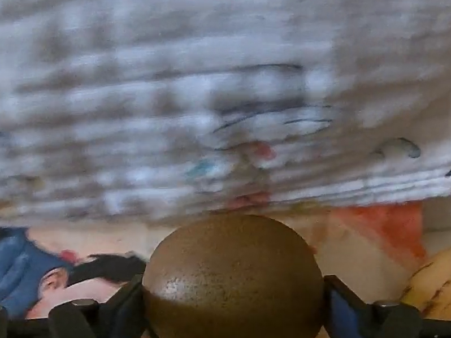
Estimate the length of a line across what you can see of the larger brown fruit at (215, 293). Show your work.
True size ≈ 5.4 cm
Edge pixels: (144, 297), (324, 287)
Size in pixels = √((324 - 144)² + (297 - 287)²) = 180 px
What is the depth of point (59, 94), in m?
0.10
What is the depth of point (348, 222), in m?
0.20
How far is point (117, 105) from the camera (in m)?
0.11
